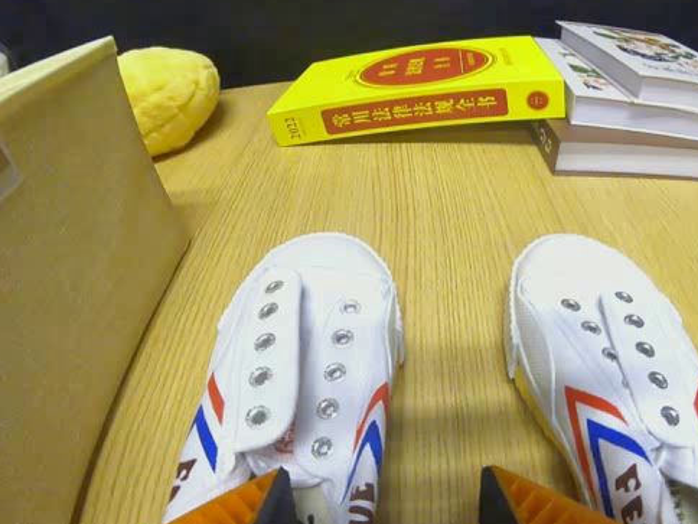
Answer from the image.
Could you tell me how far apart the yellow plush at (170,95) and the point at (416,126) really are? ~233 millimetres
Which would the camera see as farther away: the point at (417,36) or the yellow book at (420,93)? the point at (417,36)
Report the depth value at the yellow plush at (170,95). ~405 millimetres
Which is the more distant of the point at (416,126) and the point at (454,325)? the point at (416,126)
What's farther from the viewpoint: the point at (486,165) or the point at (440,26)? the point at (440,26)
